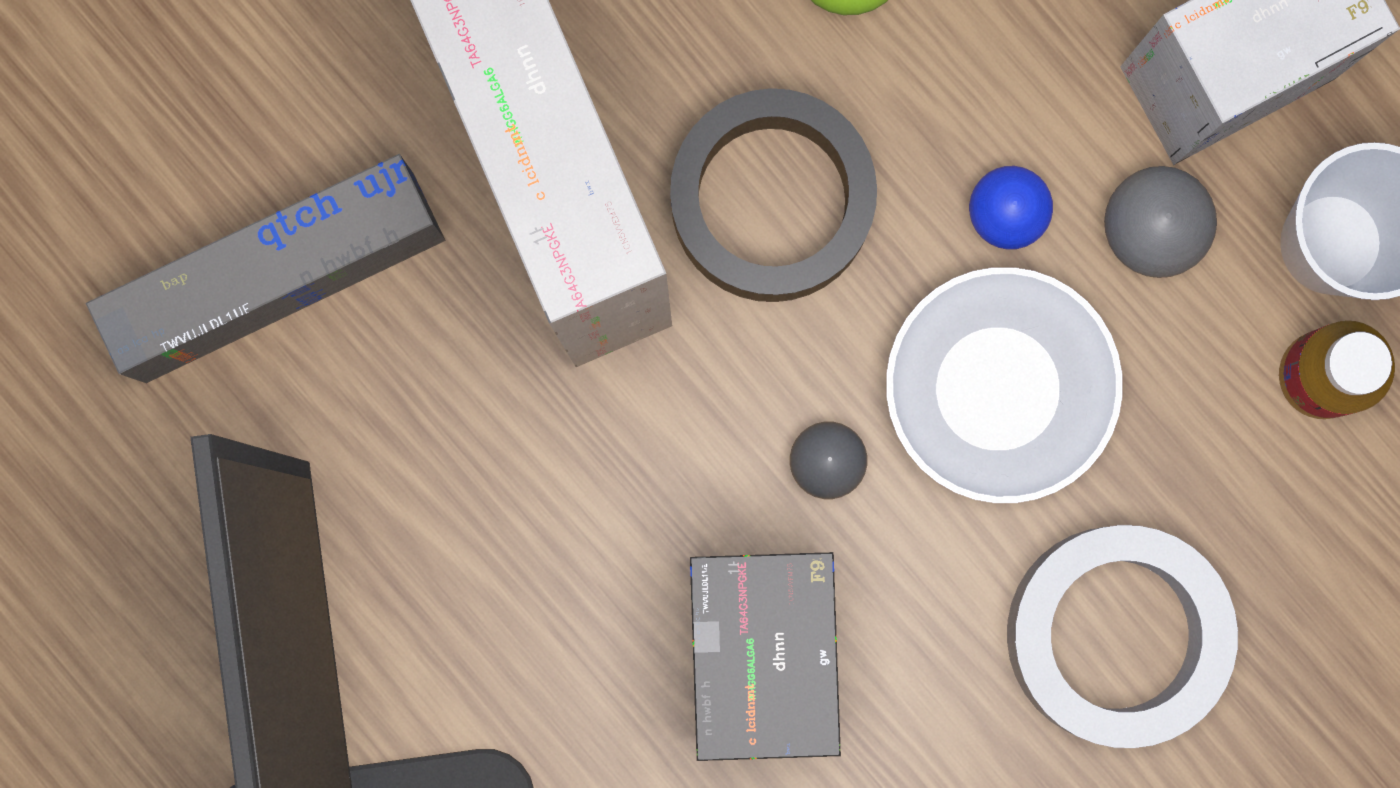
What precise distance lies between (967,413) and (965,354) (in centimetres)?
3.0

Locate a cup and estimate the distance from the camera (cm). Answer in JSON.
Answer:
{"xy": [1348, 225], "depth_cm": 170.8}

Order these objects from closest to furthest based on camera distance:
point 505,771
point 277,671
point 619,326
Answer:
point 277,671, point 619,326, point 505,771

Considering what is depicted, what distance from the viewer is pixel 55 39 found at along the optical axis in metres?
1.72

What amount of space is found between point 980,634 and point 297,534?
0.39 m

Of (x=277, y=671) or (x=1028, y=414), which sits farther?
(x=1028, y=414)

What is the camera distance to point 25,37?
1.72m

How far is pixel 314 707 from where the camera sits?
1484 mm

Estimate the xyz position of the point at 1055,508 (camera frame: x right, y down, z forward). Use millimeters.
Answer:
(183, 59, 1705)

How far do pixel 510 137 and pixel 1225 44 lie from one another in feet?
1.19

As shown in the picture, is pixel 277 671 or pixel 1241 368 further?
pixel 1241 368

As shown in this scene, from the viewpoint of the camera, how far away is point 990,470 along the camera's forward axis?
1692 millimetres

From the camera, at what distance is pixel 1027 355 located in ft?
5.59

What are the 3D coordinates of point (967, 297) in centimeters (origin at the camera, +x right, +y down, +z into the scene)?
(13.7, -4.9, 168.9)

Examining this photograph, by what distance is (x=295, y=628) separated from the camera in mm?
1454

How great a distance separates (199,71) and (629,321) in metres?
0.30

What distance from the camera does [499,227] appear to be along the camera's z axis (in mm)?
1712

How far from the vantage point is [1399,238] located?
5.496ft
